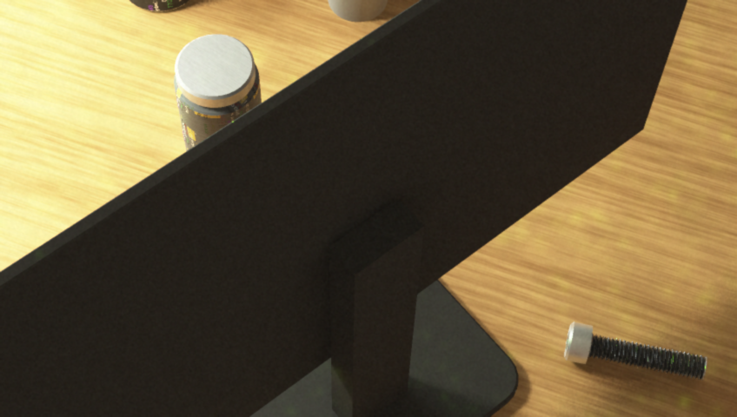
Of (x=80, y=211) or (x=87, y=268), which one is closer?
(x=87, y=268)

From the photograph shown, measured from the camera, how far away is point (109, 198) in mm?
1206

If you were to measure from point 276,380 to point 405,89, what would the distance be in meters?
0.283

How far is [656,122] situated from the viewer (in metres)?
1.252

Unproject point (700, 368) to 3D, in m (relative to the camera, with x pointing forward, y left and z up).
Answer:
(1.113, -0.259, -0.125)

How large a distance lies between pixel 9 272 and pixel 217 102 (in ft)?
1.493

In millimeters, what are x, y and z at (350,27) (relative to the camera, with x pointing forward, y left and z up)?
(1297, 16, 165)

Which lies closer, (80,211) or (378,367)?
(378,367)

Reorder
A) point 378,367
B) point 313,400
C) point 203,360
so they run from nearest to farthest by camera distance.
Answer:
point 203,360 → point 378,367 → point 313,400

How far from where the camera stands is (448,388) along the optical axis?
111.5cm

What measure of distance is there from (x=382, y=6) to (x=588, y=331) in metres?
0.367

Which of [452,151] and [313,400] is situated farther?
[313,400]

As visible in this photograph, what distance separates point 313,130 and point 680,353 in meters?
0.490

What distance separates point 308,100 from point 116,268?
12.8 cm

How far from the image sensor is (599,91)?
3.258 ft

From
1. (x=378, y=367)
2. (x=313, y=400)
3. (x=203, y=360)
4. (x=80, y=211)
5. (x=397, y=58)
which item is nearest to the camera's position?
(x=397, y=58)

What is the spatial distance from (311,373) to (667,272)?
307 mm

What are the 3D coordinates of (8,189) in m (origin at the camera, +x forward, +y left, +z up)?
(1.208, 0.305, 0.016)

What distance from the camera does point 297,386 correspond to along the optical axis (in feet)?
3.656

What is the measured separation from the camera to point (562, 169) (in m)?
1.063

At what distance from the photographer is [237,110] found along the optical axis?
1.112 m

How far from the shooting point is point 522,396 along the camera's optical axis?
44.25 inches

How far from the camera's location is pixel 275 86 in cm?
126.4
